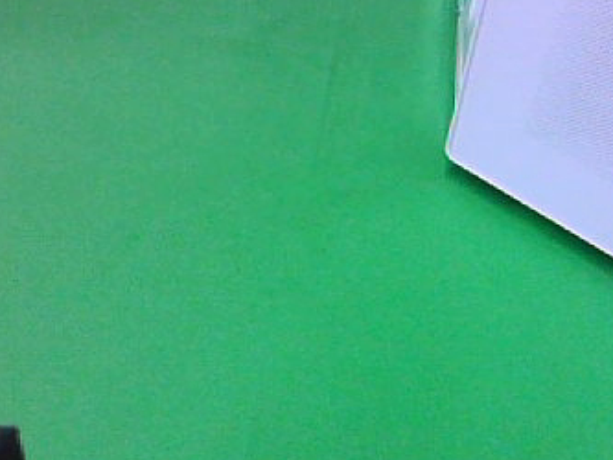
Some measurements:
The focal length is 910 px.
Seen from the camera, of the spot at column 218, row 203 and the spot at column 326, row 387 the further one is the spot at column 218, row 203.
The spot at column 312, row 148 appears at a camera distance of 54.9 centimetres.
The camera sees the spot at column 197, row 335 at a depth of 45.0 centimetres.
